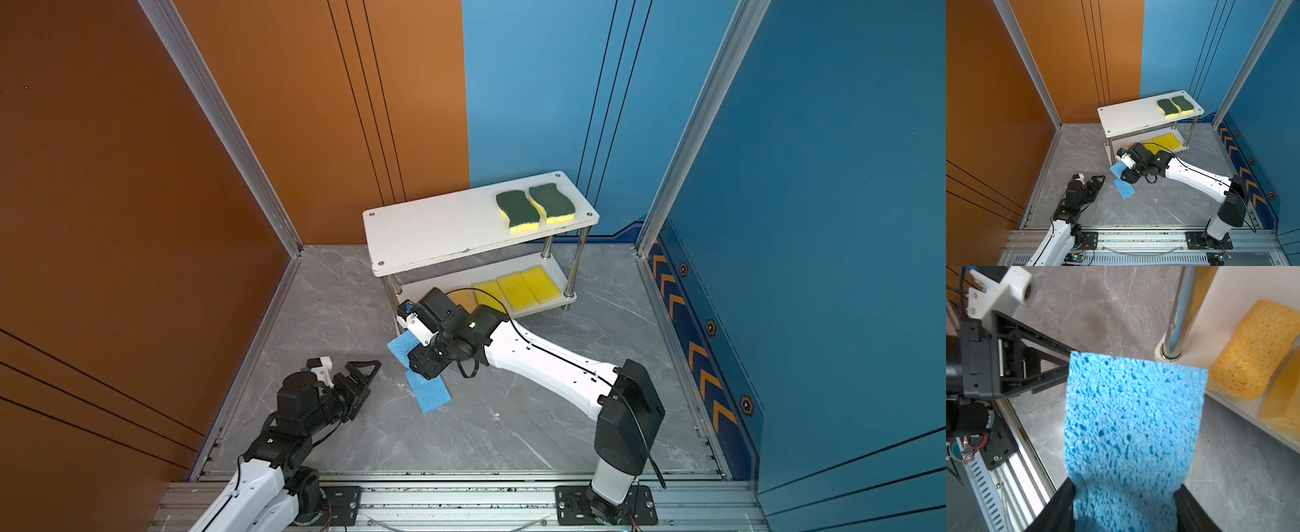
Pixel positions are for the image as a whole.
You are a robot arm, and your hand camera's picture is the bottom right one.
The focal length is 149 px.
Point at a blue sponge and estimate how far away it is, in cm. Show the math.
Pixel: (1131, 415)
Endpoints: (1064, 439), (1192, 457)
Span in pixels = √((1192 - 1064)² + (457 - 439)²) = 129 px
Actual span ≈ 7.0 cm
Depth = focal length × actual span / span in pixels = 149 × 7.0 / 129 = 8.1 cm
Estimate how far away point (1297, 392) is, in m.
0.152
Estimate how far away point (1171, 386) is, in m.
0.078
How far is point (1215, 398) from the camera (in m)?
0.202
